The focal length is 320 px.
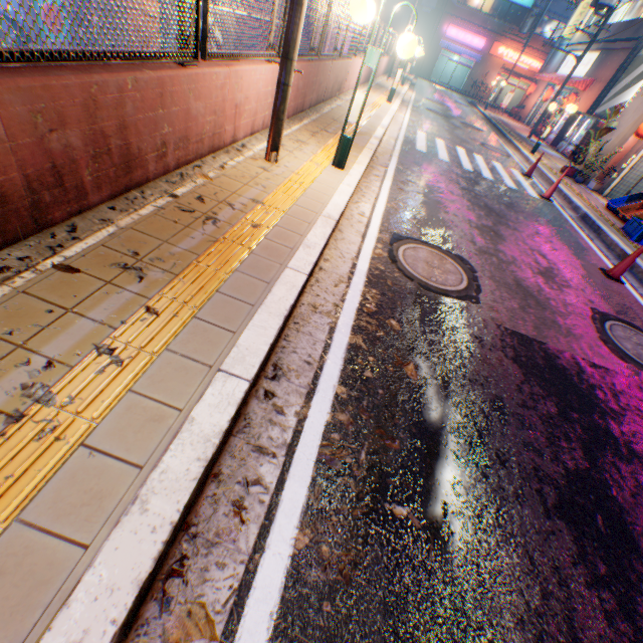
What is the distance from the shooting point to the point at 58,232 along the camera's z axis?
254 centimetres

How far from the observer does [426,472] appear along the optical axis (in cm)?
226

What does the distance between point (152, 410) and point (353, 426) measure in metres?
1.33

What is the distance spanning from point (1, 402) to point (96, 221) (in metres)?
1.75

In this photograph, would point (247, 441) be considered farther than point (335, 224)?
No

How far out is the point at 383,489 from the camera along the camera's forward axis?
82.0 inches

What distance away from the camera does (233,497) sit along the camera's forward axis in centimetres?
179

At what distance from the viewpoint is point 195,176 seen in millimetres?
3910

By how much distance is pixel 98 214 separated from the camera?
2.84 meters

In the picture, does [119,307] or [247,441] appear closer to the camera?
[247,441]

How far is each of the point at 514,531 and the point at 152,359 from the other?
263 centimetres

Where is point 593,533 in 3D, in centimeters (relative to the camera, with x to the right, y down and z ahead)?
(194, 152, 229)

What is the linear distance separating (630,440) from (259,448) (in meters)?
3.58

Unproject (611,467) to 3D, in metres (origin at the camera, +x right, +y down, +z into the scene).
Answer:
(2.52, 1.27, 2.80)

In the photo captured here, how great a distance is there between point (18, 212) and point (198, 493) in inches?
89.9

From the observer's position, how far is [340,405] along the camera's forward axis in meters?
2.45

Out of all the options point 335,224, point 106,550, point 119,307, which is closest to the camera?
point 106,550

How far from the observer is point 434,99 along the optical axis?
936 inches

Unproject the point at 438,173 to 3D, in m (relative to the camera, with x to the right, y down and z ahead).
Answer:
(3.07, -3.89, 8.43)

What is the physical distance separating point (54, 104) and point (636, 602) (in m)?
5.03

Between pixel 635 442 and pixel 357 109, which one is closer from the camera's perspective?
pixel 635 442

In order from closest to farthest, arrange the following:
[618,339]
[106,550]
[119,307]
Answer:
[106,550], [119,307], [618,339]

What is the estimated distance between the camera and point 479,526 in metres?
2.09
